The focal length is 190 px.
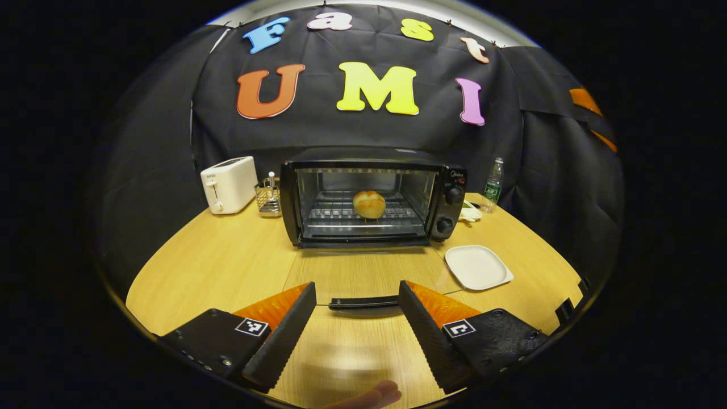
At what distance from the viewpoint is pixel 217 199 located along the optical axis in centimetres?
39.4

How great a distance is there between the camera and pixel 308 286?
13.0cm

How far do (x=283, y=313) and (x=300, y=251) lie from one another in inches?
10.04

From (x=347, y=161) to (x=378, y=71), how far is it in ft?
2.08

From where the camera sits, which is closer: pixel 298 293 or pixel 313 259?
pixel 298 293

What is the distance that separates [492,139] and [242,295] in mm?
1078

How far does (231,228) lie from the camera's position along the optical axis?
381mm

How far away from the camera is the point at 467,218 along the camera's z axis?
0.44 metres

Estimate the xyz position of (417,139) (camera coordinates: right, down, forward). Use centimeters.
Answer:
(22.9, -31.4, 66.0)

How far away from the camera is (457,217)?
1.053 feet

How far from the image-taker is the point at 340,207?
1.403 feet

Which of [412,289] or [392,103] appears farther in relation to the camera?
[392,103]

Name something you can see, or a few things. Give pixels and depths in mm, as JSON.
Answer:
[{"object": "open oven", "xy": [369, 196], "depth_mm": 356}, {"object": "door handle", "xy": [363, 302], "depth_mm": 196}, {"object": "table", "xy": [216, 267], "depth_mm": 252}, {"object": "white plate", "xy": [478, 267], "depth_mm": 282}]

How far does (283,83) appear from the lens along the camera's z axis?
1.667 ft

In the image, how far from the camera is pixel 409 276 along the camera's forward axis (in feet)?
0.91

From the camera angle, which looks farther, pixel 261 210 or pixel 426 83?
pixel 426 83

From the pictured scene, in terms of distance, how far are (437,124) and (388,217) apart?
0.55 metres

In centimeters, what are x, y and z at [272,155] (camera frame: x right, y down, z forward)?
(-34.1, -22.9, 62.0)
